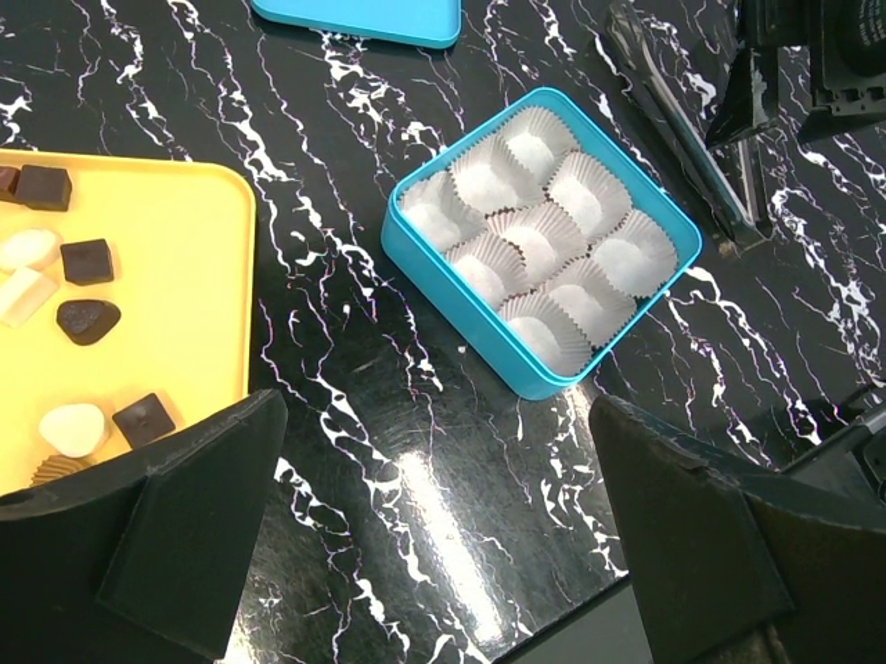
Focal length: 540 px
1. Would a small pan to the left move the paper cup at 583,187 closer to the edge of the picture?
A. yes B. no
A
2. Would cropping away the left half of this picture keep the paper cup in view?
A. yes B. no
A
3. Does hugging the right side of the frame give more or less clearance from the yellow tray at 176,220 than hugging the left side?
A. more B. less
A
